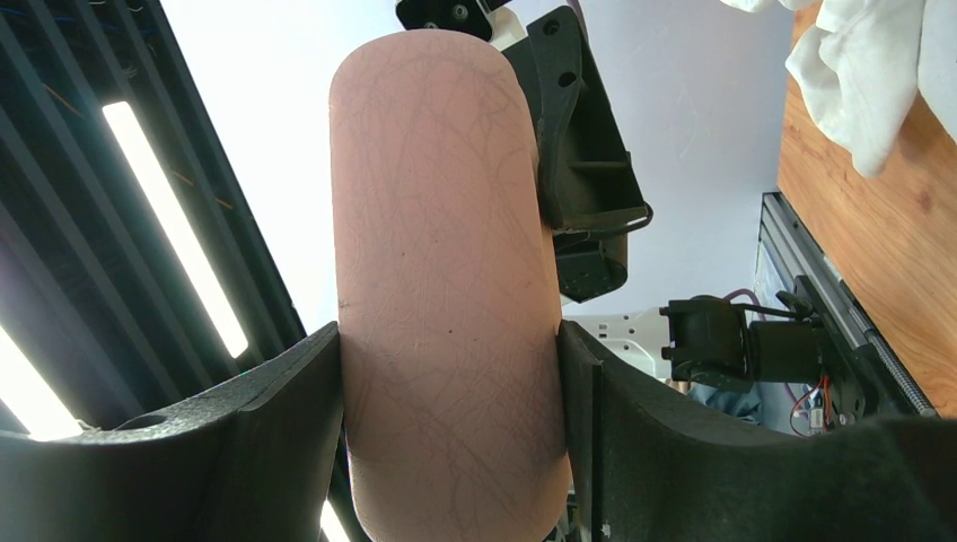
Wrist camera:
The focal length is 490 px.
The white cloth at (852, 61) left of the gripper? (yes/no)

no

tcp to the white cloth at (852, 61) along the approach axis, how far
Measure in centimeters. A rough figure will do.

20

